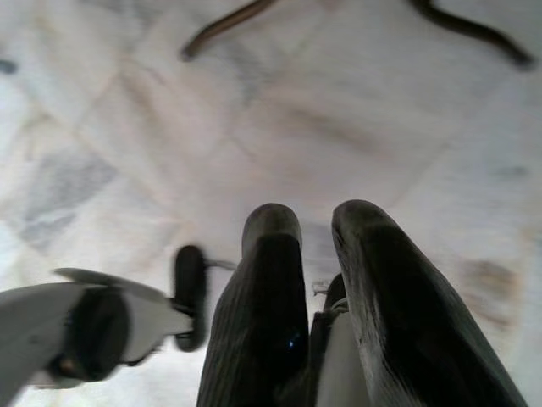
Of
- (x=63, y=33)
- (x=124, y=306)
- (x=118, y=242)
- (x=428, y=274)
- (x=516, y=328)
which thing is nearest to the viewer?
(x=428, y=274)

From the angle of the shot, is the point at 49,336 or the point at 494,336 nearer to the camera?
the point at 49,336

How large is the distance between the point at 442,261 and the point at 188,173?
47.9 cm

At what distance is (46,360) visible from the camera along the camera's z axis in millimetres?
273

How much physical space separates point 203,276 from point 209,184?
0.559ft

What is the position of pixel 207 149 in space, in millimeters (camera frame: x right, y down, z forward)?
(-121, -96, 643)

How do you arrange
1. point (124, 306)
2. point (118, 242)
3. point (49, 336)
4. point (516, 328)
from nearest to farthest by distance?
point (49, 336) → point (124, 306) → point (516, 328) → point (118, 242)

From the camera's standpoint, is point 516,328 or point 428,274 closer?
point 428,274

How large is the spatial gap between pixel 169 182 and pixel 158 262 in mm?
152

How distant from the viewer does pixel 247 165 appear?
63.0 cm

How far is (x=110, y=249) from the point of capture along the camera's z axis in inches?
26.01

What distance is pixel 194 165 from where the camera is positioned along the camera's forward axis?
64.5 cm

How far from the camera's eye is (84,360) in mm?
296

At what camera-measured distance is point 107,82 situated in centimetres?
71.8

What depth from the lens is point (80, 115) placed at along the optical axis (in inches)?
27.99

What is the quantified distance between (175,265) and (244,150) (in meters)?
0.248

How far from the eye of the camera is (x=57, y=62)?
784mm

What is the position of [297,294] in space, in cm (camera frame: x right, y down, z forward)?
(0.5, 1.8, 6.5)

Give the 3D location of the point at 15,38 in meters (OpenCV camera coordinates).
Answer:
(-0.620, -0.394, 0.826)

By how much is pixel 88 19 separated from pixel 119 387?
80.3 centimetres

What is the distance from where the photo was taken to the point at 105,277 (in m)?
0.372

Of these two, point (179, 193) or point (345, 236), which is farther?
point (179, 193)

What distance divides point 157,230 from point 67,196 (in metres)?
0.206
